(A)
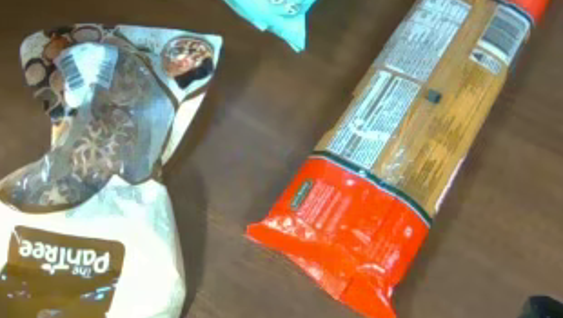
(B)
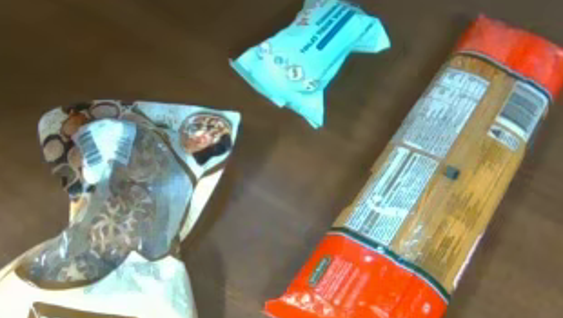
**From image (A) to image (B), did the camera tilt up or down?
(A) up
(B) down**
(A) up

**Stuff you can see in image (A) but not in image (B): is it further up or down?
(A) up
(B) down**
(B) down

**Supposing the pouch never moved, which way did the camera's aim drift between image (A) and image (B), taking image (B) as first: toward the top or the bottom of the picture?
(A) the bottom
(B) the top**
(A) the bottom

